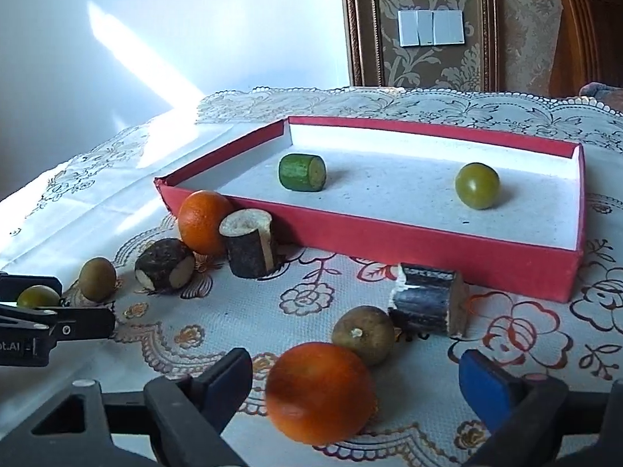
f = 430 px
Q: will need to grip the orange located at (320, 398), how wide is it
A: Approximately 4.1 cm.
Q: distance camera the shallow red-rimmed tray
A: Approximately 32.2 cm.
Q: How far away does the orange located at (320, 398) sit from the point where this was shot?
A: Approximately 14.5 cm.
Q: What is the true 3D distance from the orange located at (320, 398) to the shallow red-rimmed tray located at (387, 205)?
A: Approximately 20.2 cm.
